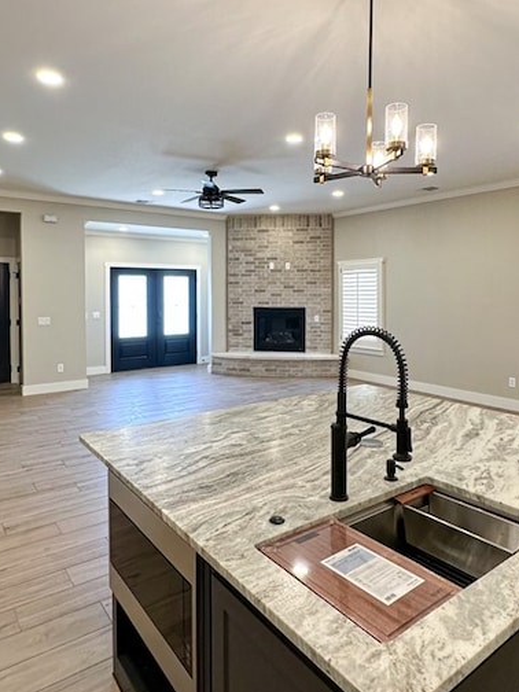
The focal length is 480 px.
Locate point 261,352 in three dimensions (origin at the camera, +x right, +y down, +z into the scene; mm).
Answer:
(48, 55, 8776)

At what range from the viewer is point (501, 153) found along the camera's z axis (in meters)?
4.58

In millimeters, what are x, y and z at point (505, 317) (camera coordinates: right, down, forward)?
(3150, -392, 5999)

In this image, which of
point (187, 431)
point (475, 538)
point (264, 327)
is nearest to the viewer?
point (475, 538)

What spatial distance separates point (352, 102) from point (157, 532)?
3.13 m

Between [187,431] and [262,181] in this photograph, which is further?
[262,181]

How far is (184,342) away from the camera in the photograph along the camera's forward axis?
9997 mm

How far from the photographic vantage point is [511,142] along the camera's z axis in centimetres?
422

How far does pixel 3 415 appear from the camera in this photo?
6.07 meters

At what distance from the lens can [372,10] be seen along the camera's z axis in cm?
218

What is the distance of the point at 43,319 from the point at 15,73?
4700 mm

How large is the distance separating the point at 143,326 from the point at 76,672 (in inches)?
305

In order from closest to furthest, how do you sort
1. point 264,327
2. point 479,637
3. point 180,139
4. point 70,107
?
point 479,637
point 70,107
point 180,139
point 264,327

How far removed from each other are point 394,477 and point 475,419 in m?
0.91

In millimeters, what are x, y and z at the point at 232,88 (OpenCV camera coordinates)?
(-183, -1787, 3131)

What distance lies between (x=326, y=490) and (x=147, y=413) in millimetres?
4824

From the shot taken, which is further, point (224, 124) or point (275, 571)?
point (224, 124)

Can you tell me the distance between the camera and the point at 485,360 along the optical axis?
20.6 feet

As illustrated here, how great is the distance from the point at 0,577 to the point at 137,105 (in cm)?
316

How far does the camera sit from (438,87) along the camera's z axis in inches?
121

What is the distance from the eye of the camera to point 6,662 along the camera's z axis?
2.19 m

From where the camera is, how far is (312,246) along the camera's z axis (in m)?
8.38

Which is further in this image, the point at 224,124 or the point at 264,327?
the point at 264,327
